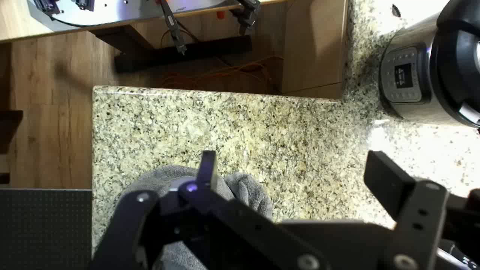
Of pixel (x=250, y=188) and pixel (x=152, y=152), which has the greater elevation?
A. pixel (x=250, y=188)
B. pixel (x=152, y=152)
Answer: A
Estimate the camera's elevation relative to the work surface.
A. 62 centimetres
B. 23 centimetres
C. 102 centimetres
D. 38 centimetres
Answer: A
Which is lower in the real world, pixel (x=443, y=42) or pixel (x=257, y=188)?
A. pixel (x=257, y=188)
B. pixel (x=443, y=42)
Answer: A
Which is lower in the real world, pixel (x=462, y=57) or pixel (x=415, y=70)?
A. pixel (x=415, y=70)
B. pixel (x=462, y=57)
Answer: A
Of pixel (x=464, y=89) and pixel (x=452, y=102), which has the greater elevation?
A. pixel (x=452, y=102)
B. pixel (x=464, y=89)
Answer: B
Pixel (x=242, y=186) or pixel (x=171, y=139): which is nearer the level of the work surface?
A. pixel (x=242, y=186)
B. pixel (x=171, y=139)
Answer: B
